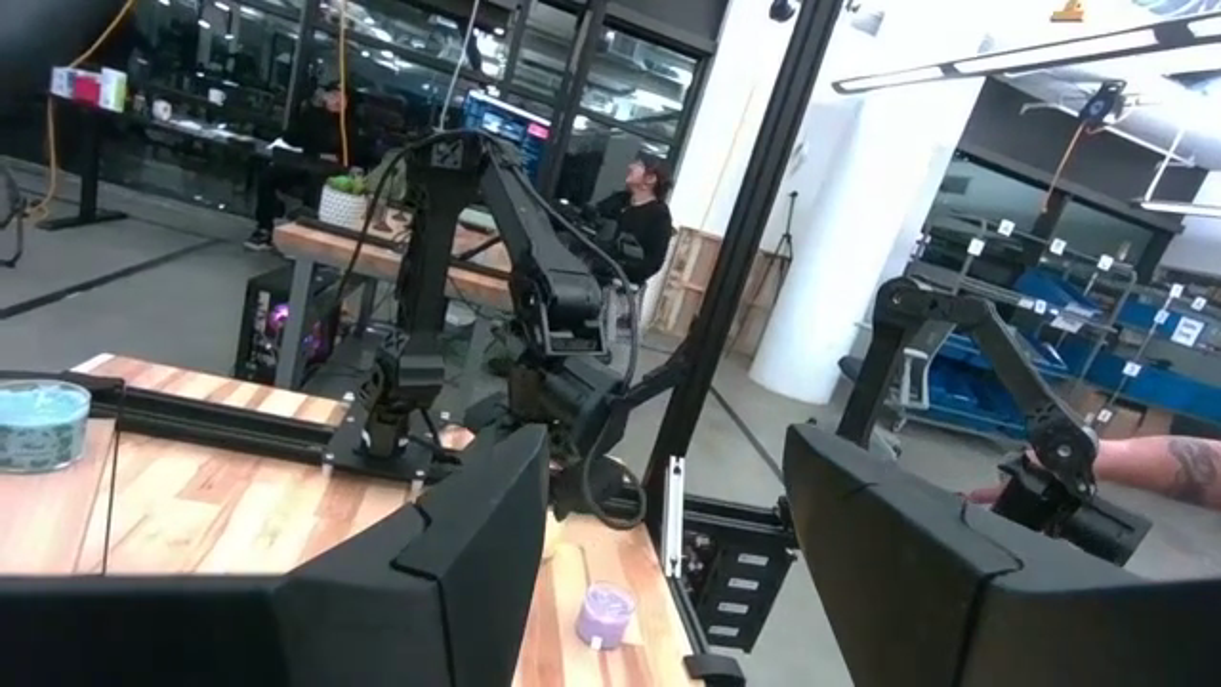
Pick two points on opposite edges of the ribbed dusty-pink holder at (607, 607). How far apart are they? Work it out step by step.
True span ≈ 6.3 cm
Opposite edges: (594, 647), (614, 587)
Apparent span = √((614 − 594)² + (647 − 587)²) = 63 px
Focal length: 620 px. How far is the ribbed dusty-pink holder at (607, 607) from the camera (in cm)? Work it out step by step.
Depth = focal length × true span / apparent span = 620 × 6.3 / 63 = 62.0 cm
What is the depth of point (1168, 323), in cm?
382.8
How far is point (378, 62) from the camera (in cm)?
348.0
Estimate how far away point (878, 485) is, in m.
0.079
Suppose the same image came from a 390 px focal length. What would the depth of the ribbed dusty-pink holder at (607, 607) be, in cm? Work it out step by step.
Depth = focal length × true span / apparent span = 390 × 6.3 / 63 = 39.0 cm
